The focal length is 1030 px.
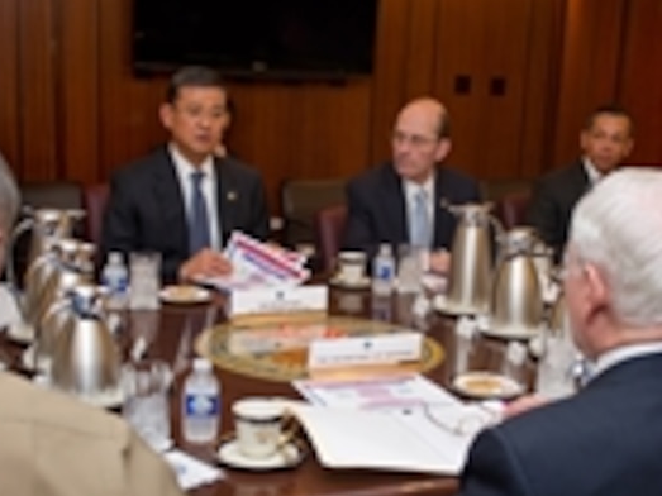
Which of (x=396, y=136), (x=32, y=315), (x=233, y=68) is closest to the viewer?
(x=32, y=315)

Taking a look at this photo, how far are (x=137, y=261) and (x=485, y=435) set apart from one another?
1.65 meters

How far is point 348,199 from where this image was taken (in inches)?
145

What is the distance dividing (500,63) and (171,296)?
13.9 ft

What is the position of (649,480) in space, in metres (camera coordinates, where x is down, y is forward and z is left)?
(0.27, 1.18, -0.37)

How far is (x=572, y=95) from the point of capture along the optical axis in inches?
255

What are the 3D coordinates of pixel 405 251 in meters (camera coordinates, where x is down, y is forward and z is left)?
(0.01, 3.00, -0.22)

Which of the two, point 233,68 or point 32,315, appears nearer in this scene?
point 32,315

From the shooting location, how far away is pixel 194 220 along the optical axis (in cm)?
362

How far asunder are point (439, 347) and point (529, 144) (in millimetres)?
4522

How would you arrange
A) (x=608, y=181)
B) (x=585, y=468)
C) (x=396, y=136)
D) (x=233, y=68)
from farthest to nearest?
(x=233, y=68)
(x=396, y=136)
(x=608, y=181)
(x=585, y=468)

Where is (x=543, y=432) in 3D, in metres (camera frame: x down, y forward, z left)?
(0.21, 1.17, -0.25)

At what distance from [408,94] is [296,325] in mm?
3928

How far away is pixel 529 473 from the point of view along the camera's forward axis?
3.75 ft

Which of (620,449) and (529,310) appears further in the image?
(529,310)

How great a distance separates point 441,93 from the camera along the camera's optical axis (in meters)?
6.38

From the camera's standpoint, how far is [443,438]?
1.83 metres

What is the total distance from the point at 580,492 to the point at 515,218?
3275mm

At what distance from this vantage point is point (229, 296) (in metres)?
2.81

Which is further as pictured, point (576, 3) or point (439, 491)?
point (576, 3)

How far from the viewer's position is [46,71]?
5413 mm

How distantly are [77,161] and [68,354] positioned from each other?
383 cm

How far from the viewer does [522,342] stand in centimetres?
247
